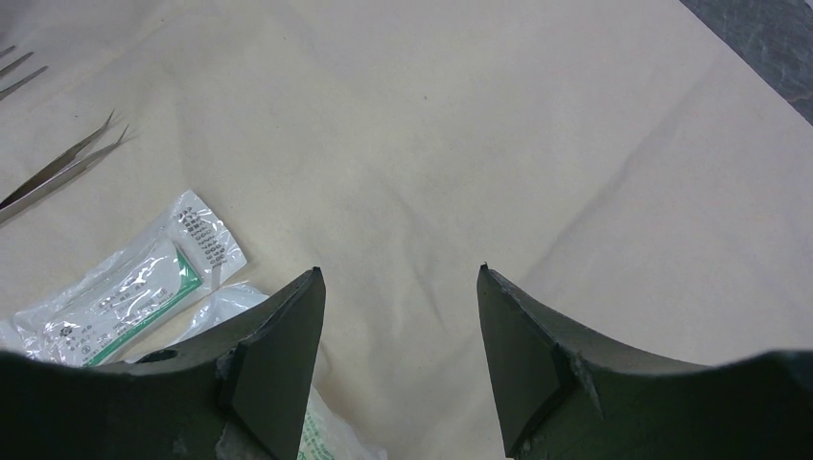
* **tool tip to the packets at [125, 288]:** 0.18 m
